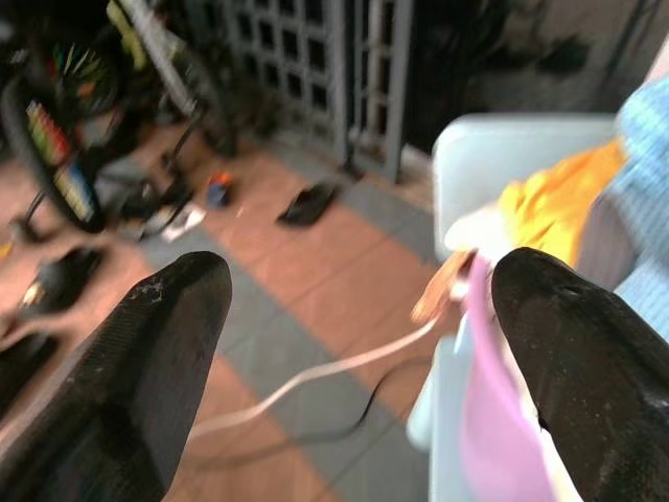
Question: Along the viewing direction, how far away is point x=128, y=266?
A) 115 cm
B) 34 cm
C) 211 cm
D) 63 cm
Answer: A) 115 cm

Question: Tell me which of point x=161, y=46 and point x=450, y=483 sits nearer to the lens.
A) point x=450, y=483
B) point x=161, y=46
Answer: A) point x=450, y=483

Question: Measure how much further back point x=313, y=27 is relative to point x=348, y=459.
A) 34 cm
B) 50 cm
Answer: A) 34 cm

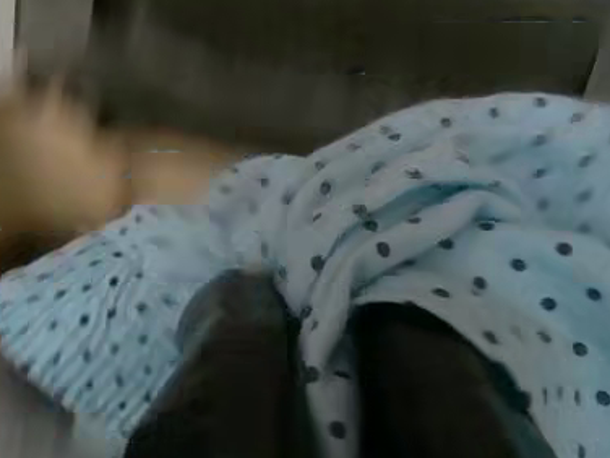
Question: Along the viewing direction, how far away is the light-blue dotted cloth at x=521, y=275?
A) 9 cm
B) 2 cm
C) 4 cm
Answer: A) 9 cm

